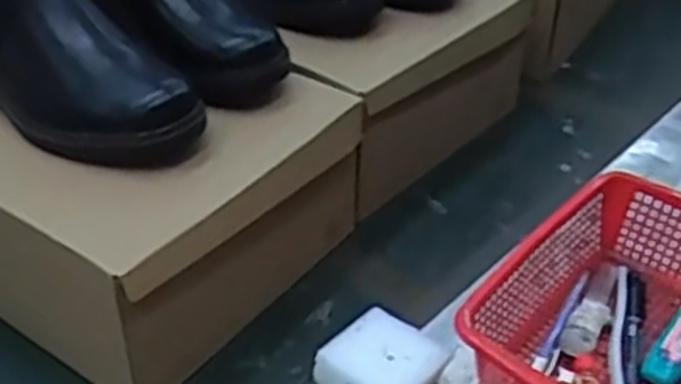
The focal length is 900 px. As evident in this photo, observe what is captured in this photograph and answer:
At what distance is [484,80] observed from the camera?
2.871 feet

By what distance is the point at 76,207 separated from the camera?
566mm

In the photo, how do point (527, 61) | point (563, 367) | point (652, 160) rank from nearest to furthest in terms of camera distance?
point (563, 367)
point (652, 160)
point (527, 61)

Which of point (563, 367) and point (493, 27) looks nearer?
point (563, 367)

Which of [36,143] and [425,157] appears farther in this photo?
[425,157]

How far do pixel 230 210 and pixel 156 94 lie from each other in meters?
0.10

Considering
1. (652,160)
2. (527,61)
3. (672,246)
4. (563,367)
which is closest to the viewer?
(563,367)

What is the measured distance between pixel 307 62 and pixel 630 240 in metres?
0.28

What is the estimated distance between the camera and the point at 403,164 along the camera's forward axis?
0.81m

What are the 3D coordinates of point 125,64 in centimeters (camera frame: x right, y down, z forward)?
(-15.2, -9.0, 62.5)

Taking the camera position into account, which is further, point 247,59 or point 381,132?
point 381,132

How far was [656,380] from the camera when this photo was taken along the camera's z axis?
604 millimetres

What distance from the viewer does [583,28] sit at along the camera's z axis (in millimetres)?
1087

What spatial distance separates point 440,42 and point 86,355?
1.305ft

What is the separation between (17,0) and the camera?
635 millimetres

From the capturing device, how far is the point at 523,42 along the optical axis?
885 mm

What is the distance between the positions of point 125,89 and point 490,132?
41.6cm

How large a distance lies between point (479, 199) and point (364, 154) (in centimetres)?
13.4

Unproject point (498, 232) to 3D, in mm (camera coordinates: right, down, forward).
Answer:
(133, 34, 768)

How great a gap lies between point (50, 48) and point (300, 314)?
0.27 m

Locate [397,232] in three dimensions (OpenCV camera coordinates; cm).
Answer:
(4.7, 3.4, 74.9)

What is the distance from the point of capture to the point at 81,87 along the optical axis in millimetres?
626

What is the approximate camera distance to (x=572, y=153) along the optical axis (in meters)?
0.86
